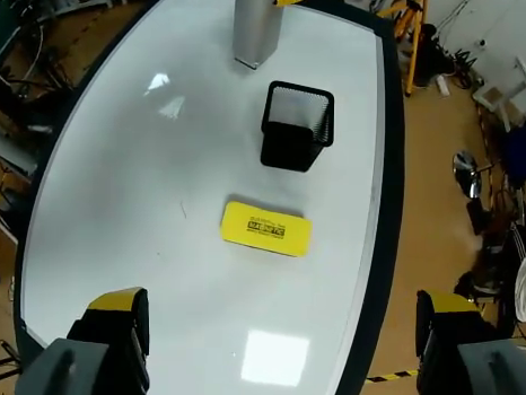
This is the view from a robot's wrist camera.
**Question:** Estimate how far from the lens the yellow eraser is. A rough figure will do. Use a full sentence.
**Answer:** The distance from the camera to the yellow eraser comes out to 29 centimeters.

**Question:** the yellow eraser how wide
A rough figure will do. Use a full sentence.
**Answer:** The width of the yellow eraser is 5 centimeters.

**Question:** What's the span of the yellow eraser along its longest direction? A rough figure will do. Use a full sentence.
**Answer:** The estimate for the length of the yellow eraser is 11 centimeters.

